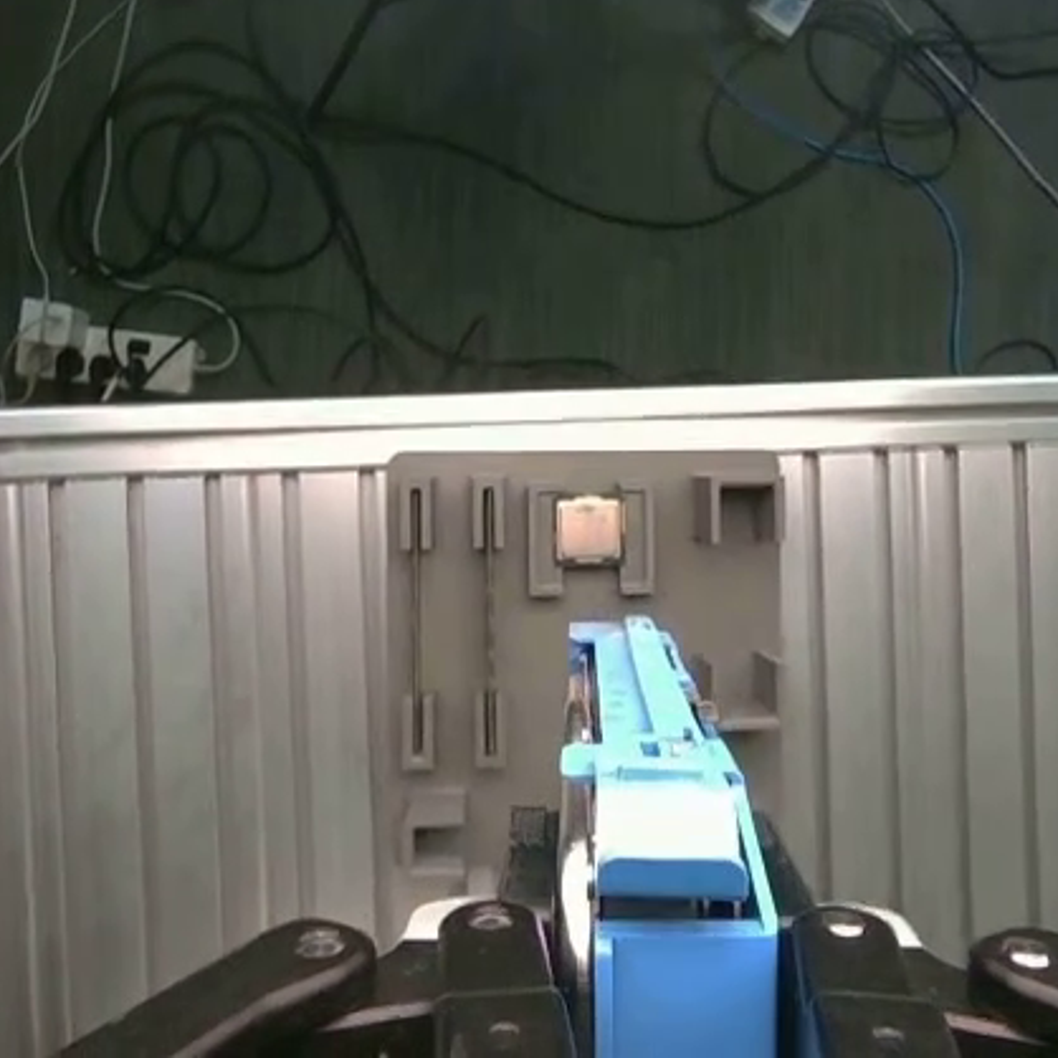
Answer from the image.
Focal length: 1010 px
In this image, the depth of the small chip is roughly 20 in.
